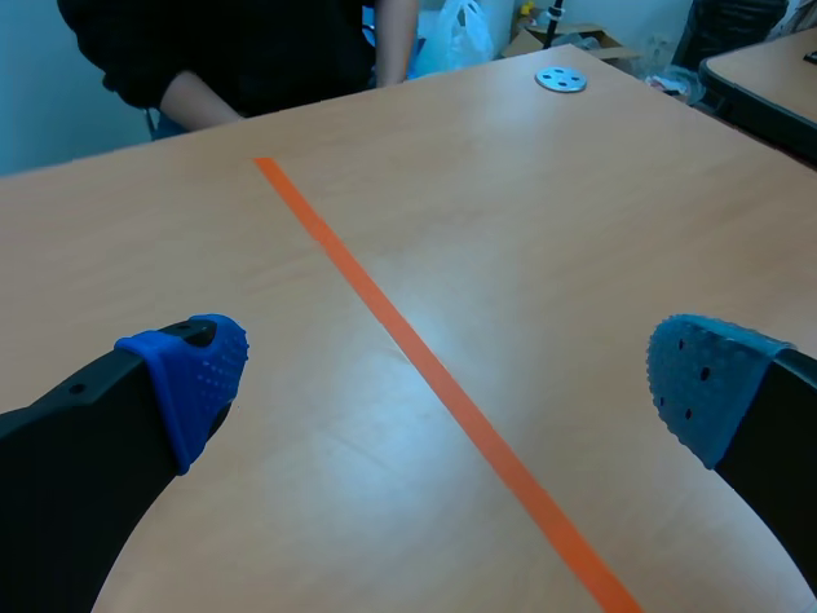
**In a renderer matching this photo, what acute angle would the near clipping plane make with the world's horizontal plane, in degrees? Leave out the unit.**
42

